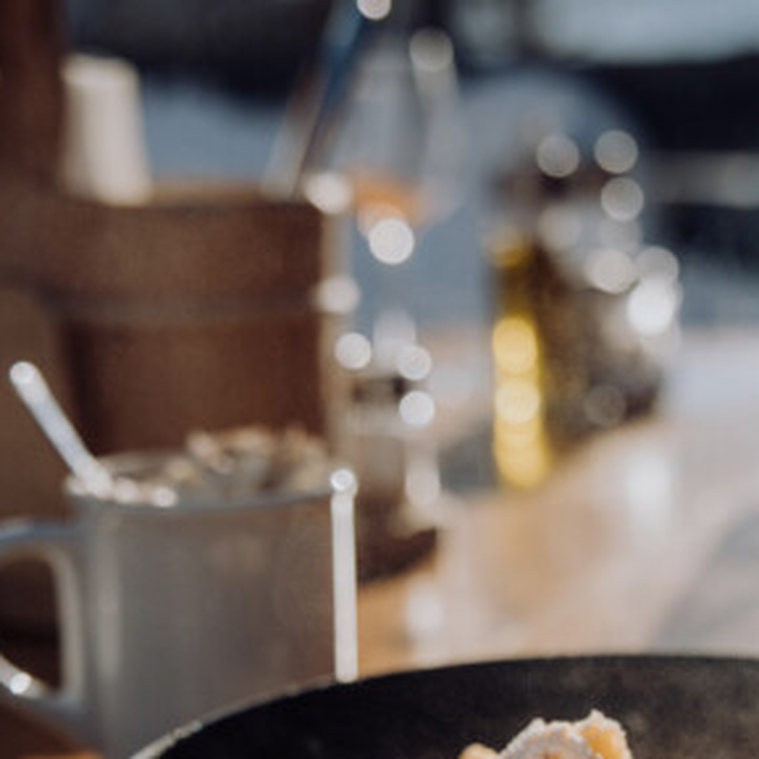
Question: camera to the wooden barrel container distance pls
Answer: 0.950m.

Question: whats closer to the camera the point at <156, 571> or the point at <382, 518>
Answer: The point at <156, 571>.

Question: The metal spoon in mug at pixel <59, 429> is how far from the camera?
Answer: 0.829m.

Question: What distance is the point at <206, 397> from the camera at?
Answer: 0.976m.

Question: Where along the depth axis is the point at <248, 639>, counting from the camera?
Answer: 0.798m.

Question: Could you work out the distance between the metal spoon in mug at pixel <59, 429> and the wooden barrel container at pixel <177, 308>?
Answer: 0.136m.

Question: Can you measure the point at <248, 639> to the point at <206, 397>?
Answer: 0.206m.

